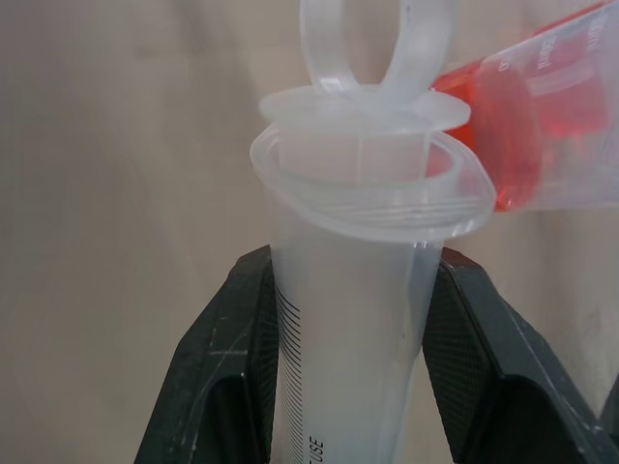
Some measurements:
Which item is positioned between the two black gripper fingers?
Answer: A translucent plastic syringe
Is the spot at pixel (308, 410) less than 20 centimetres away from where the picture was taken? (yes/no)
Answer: yes
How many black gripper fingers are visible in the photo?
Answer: Two
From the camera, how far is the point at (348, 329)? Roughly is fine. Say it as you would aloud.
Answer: eight centimetres
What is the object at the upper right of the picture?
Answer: A clear container with red contents
